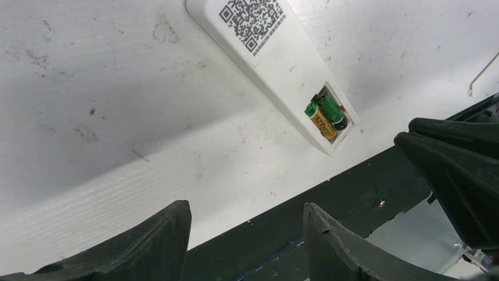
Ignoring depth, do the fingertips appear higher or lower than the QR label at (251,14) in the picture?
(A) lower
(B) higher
(A)
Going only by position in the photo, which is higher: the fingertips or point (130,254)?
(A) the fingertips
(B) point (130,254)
(A)
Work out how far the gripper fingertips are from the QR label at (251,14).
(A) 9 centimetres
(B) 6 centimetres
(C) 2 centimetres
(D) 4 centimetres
(A)
